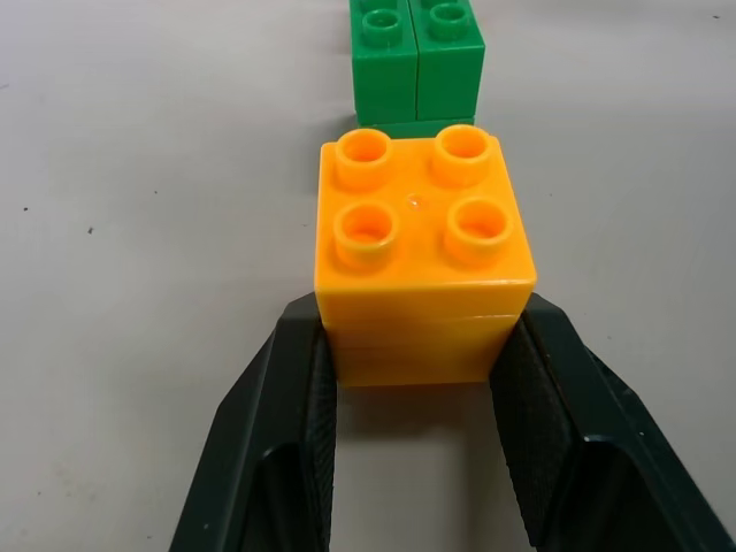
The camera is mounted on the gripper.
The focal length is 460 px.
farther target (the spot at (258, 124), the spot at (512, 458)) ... spot at (258, 124)
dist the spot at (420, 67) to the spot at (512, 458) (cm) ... 8.8
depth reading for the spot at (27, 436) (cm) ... 9.2
